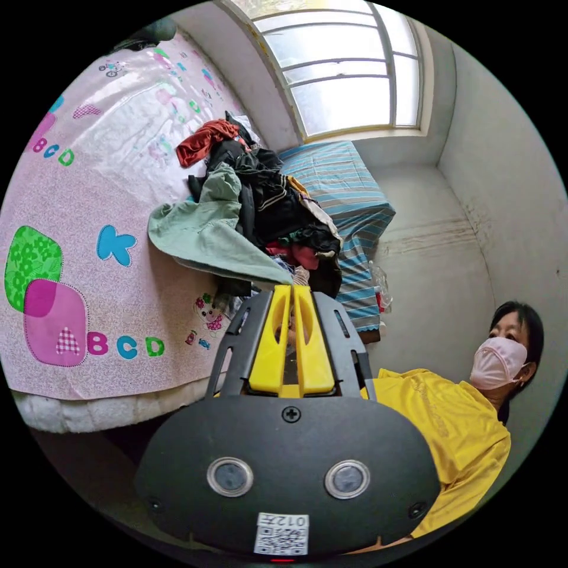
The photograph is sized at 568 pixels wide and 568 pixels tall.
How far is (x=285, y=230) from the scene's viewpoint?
108.9cm

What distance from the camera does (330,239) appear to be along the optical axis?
1164mm

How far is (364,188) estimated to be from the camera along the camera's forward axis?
1.52m

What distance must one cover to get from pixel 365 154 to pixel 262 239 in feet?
8.27

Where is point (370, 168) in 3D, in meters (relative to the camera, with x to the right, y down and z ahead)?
(1.465, -2.065, 2.221)

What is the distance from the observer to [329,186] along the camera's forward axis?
1.62 meters

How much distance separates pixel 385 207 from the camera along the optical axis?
140.5cm

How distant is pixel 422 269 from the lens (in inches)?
71.49

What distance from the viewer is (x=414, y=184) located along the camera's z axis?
1916 millimetres

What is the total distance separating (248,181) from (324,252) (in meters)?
0.66

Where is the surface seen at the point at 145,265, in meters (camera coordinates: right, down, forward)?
(-0.353, -0.057, 0.332)

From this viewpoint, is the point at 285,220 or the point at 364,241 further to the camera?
the point at 364,241

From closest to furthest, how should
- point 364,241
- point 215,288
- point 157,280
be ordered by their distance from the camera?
point 157,280 → point 215,288 → point 364,241

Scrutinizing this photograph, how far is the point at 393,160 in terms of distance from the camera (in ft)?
6.47

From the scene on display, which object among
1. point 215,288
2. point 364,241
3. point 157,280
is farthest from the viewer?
point 364,241

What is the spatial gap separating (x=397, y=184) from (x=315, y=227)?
222.2 cm

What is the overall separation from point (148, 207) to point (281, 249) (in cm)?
83.0

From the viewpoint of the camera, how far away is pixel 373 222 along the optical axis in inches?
59.49

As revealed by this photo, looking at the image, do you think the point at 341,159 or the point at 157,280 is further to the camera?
the point at 341,159

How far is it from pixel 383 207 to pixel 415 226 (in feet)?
3.37

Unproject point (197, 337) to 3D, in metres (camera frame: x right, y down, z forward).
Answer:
(-0.264, 0.149, 0.446)

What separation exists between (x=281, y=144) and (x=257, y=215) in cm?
191.6

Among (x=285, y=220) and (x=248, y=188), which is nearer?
(x=248, y=188)
